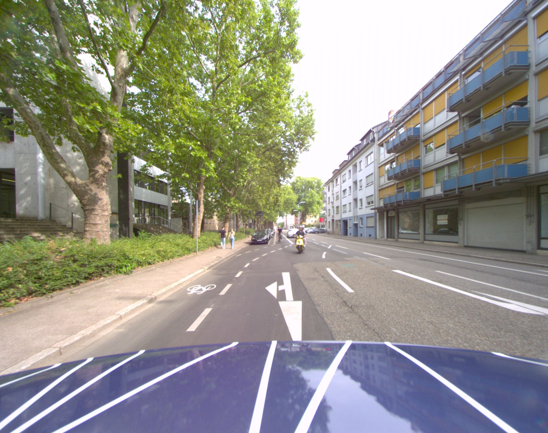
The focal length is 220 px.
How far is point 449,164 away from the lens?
16.1m

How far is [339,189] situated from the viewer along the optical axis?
4411 centimetres

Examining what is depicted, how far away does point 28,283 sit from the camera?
4.45 metres

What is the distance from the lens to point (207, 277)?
796 cm

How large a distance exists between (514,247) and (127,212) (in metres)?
26.6

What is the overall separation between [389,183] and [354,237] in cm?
1118

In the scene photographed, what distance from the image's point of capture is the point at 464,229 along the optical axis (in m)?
14.6

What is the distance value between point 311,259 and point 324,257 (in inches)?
45.1

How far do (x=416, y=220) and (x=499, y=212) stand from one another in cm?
1036

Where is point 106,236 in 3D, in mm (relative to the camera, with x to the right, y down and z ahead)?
(-5422, 666, 7132)

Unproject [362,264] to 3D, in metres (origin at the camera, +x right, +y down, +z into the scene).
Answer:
(3.85, 2.10, 9.40)

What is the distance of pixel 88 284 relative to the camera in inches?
226

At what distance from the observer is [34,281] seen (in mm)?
4497

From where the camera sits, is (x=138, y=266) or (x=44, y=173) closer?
(x=138, y=266)

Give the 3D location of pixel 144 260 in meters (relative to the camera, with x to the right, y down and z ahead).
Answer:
(-4.81, 1.67, 8.11)

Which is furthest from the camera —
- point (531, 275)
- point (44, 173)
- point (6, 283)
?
point (44, 173)

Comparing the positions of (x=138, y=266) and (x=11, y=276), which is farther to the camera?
(x=138, y=266)

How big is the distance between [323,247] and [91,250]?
14.9 meters

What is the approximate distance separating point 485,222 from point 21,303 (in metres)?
19.9

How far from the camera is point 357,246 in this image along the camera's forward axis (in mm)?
19282

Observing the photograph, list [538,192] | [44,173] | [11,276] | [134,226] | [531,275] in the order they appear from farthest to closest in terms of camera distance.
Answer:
1. [134,226]
2. [44,173]
3. [538,192]
4. [531,275]
5. [11,276]

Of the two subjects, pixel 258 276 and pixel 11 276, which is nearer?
pixel 11 276

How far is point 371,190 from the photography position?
1140 inches
